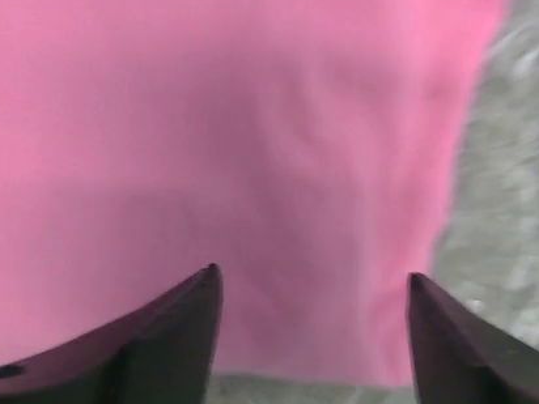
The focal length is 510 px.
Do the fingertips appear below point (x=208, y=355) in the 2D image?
No
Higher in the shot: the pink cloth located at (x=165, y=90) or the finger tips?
The pink cloth located at (x=165, y=90)
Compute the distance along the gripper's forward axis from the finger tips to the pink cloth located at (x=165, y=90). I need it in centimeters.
Roughly 7.8 cm
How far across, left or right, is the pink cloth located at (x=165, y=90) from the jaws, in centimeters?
Left 5.8 cm
